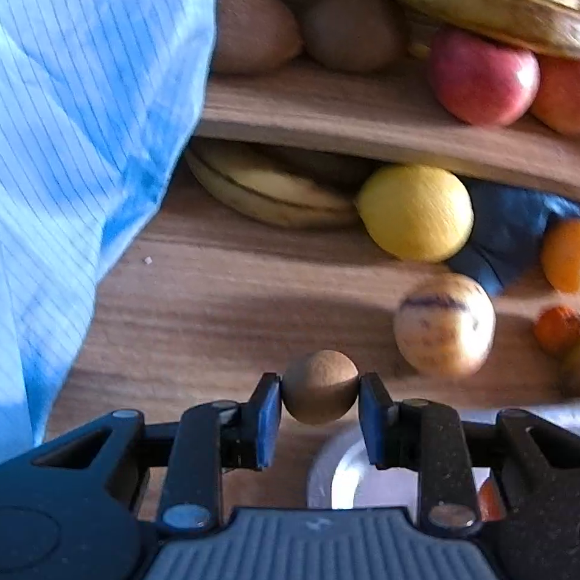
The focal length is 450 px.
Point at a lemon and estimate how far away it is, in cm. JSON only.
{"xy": [414, 209], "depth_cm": 22.9}
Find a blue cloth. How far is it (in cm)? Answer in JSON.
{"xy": [22, 9], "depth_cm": 11.7}
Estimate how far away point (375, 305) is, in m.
0.246
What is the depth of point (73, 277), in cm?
18.4
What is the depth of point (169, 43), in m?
0.160
